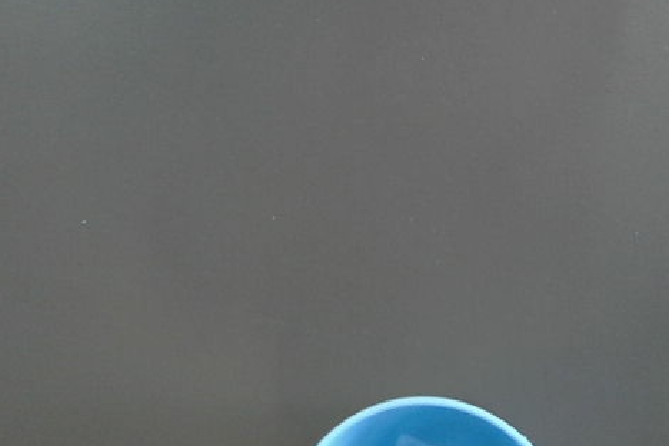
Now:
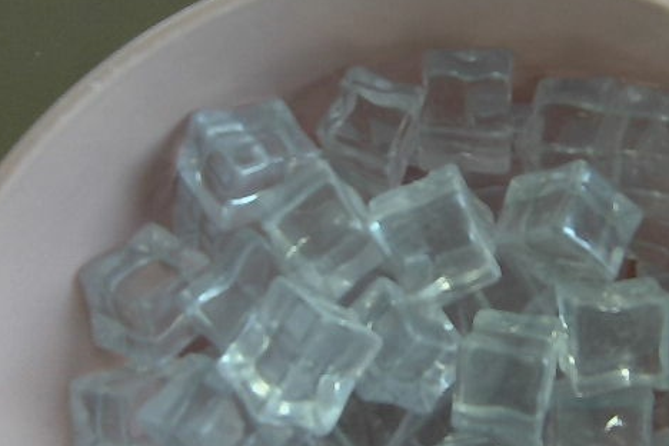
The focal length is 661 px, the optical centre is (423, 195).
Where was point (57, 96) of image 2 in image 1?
out of view
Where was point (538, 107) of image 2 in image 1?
out of view
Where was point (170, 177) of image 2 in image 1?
out of view
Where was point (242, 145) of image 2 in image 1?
out of view
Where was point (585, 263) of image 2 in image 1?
out of view
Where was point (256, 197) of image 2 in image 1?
out of view
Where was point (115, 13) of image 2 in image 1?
out of view
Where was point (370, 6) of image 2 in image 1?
out of view
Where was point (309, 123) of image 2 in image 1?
out of view
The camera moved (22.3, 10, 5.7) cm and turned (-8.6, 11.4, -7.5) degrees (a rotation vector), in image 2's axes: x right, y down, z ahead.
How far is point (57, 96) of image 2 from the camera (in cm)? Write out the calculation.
In image 1: out of view, so can't triangulate
Estimated depth ≈ 21.1 cm
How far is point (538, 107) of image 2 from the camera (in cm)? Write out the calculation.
In image 1: out of view, so can't triangulate
Estimated depth ≈ 15.9 cm
